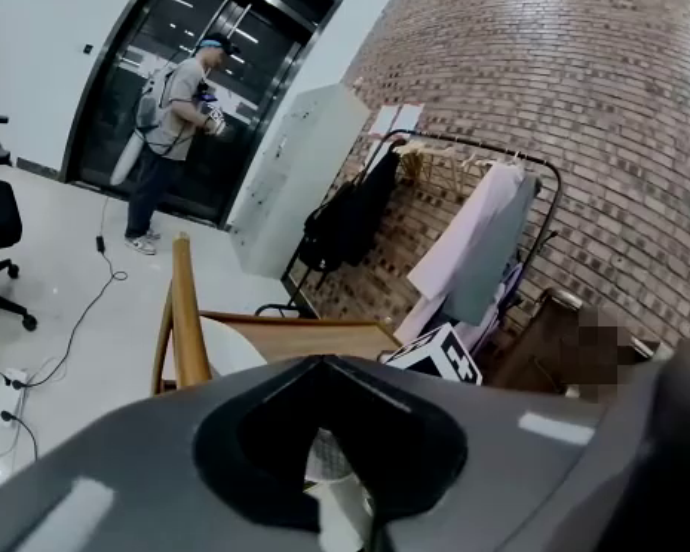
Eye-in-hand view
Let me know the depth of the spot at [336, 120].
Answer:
1.59m.
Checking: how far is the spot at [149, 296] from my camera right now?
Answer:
1.05m.
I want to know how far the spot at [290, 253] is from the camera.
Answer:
2.02m.
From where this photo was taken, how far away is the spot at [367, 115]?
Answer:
1.70m.
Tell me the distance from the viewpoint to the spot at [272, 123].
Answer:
2.06m.
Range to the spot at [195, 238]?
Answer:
1.90m.
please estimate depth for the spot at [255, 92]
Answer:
1.90m.
